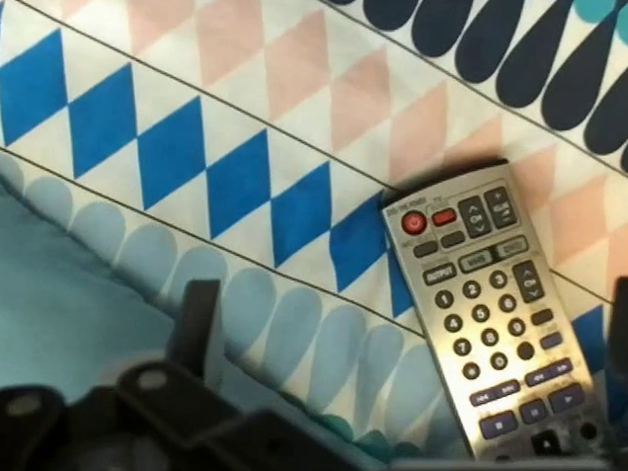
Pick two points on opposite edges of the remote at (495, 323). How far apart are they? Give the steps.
Physical size ≈ 4.9 cm
Endpoints: (432, 348), (558, 299)
Size in pixels = √((558 - 432)² + (348 - 299)²) = 135 px
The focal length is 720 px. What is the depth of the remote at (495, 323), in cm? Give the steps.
Depth = focal length · physical size / size in pixels = 720 · 4.9 / 135 = 26.1 cm
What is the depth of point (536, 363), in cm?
26.1
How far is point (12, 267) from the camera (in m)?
0.215
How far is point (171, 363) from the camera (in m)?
0.121
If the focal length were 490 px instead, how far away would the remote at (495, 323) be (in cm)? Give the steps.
Depth = focal length · physical size / size in pixels = 490 · 4.9 / 135 = 17.8 cm
